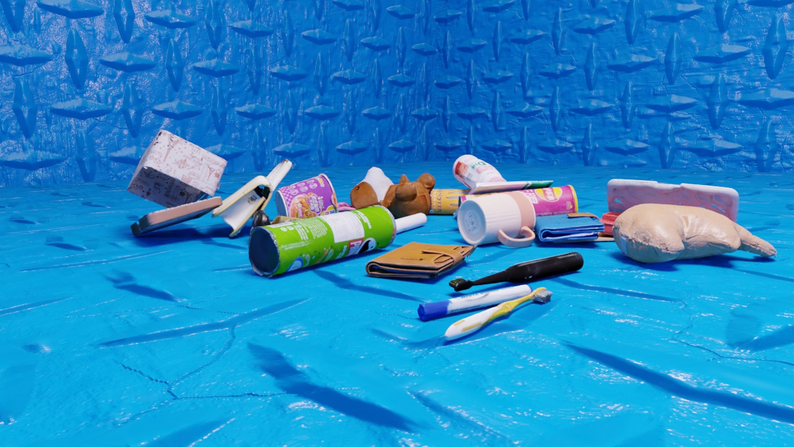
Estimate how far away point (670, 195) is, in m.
0.890
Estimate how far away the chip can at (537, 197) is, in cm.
106.7
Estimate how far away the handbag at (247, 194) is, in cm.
109.8
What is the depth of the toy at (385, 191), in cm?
122.3
